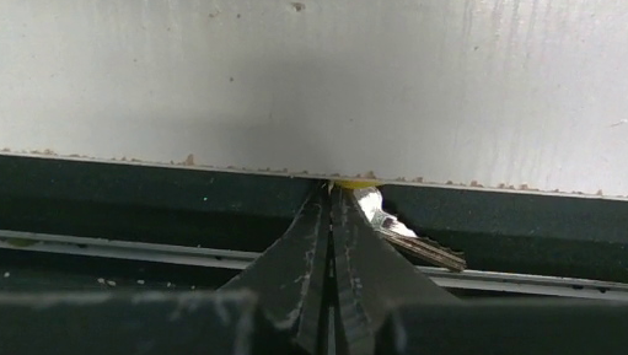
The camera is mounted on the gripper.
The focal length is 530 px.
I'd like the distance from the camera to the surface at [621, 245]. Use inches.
Roughly 5.7 in.

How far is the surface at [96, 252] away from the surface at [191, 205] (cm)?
They're about 3.5 cm apart.

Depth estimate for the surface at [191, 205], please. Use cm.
Its depth is about 15.0 cm.

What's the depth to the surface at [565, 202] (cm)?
Roughly 13.9 cm.

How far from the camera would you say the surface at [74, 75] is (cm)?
Looks like 12.9 cm.

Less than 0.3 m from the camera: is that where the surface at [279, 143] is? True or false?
true

